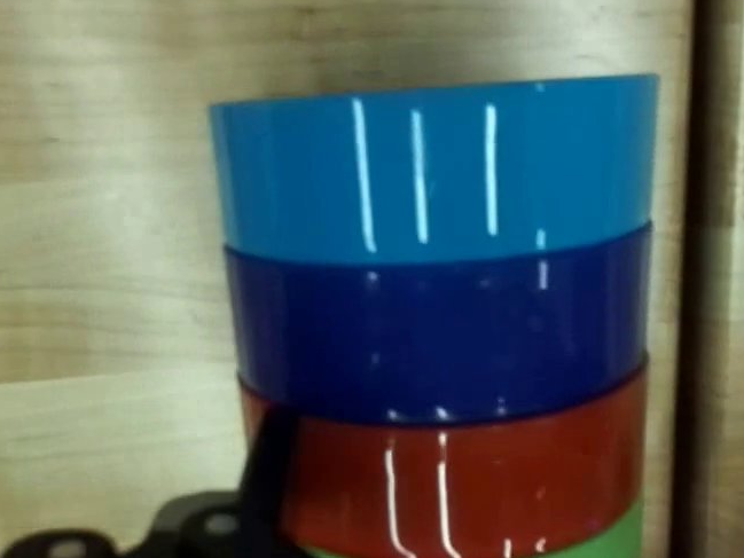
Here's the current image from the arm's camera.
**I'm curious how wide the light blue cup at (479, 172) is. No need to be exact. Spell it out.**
three centimetres

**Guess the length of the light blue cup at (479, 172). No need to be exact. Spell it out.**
eight centimetres

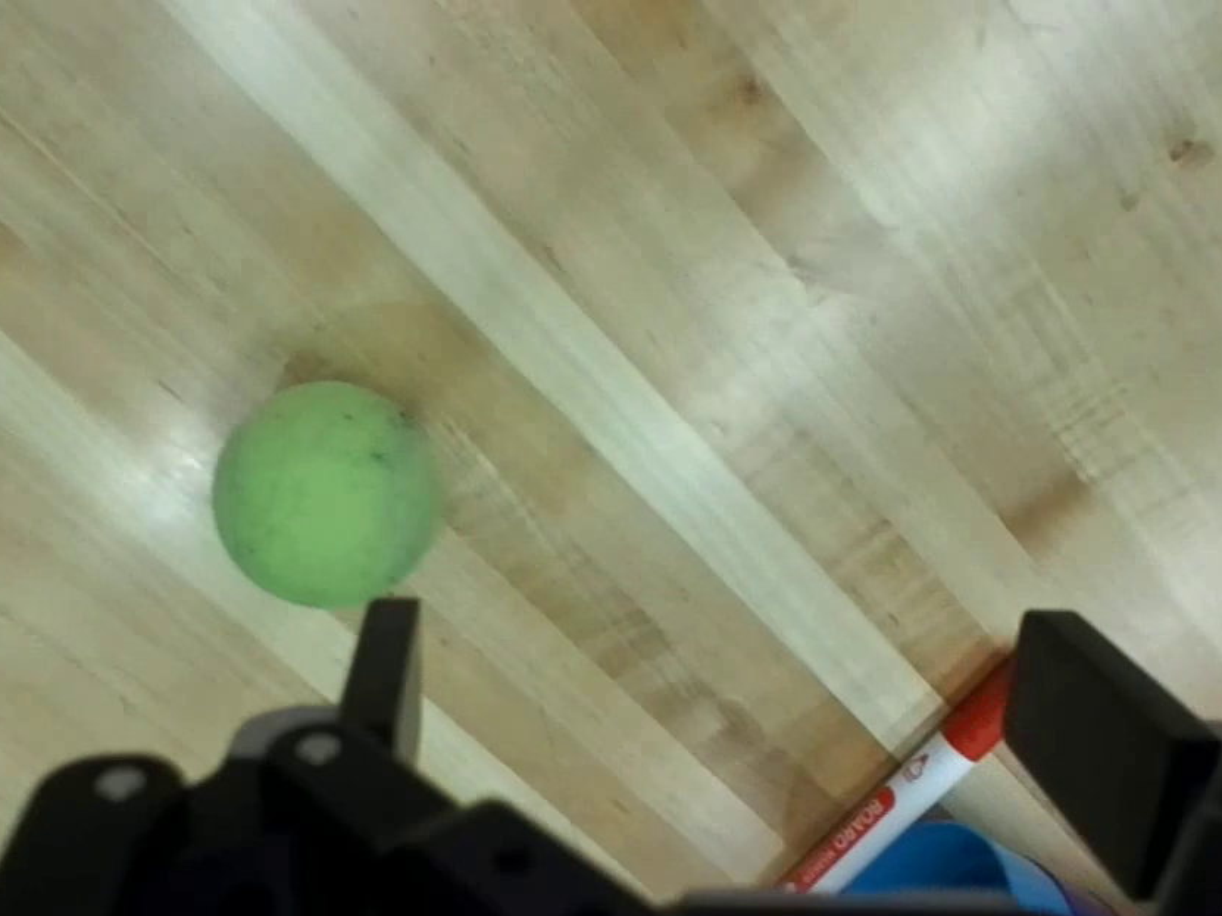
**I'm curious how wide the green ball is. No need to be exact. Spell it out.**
six centimetres

